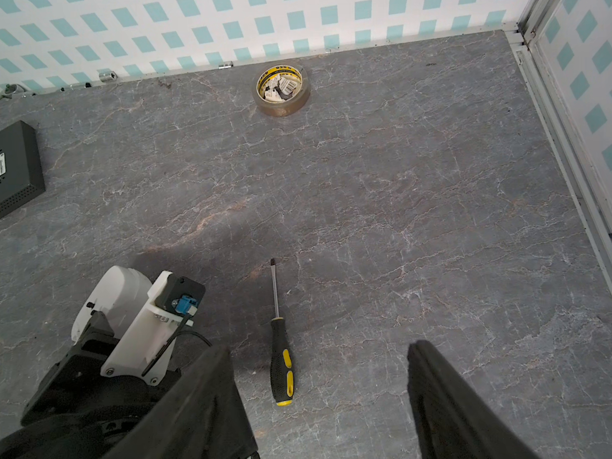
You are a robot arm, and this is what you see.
Prompt: the screwdriver at (x=281, y=374) relative to the jaws, all three axes please
Measure in cm.
Response: 4.3 cm to the left, then 20.7 cm down, then 13.9 cm forward.

